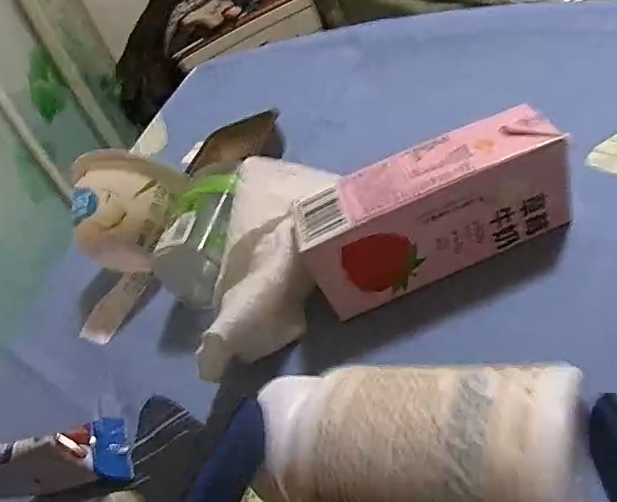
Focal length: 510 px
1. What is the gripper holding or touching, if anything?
It seems to be holding a beige and white cylindrical object between its dark blue jaws.
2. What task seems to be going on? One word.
Grasping
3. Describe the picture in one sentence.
A gripper with dark blue jaws is over a blue surface with a pink strawberry milk carton, a crumpled white tissue, a cup, a clear container and other items, with a beige and white cylinder between the jaws.
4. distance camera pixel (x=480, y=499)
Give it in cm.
About 9.1 centimetres
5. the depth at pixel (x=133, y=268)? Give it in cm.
About 33.0 centimetres
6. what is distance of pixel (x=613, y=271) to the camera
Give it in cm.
About 19.0 centimetres
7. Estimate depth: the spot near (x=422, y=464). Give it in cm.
About 9.9 centimetres
